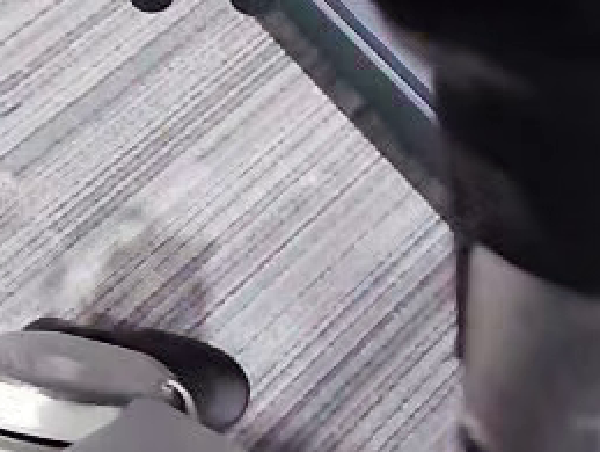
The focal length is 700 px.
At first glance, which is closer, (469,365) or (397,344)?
(469,365)

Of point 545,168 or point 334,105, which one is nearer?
point 545,168

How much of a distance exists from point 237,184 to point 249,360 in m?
0.144

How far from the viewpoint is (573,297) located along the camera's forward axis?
0.086 meters

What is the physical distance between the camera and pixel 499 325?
0.095 m

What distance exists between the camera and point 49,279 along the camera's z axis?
1.804 feet

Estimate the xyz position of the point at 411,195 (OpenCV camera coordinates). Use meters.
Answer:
(0.094, -0.027, 0.612)

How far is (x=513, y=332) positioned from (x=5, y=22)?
0.594 meters

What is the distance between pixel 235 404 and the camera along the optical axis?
541mm

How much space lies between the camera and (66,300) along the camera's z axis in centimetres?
54.9

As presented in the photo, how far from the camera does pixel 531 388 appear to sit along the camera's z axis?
97 millimetres

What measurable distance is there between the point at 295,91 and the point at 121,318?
0.244m

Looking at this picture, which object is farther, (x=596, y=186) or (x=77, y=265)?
(x=77, y=265)

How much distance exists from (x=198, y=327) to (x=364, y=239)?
157mm

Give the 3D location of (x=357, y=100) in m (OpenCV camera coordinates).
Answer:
(0.051, -0.111, 0.620)

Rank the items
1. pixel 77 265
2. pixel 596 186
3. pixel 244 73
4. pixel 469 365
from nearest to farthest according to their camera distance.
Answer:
pixel 596 186 → pixel 469 365 → pixel 77 265 → pixel 244 73

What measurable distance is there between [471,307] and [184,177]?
0.501 metres

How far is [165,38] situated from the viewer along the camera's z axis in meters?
0.601

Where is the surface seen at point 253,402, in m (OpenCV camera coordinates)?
(-0.037, 0.136, 0.561)

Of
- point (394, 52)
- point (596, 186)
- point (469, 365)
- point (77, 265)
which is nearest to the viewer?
point (596, 186)

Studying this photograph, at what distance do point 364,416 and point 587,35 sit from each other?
1.759 feet

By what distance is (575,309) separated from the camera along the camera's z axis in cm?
8.7

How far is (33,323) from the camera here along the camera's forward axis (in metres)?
0.541
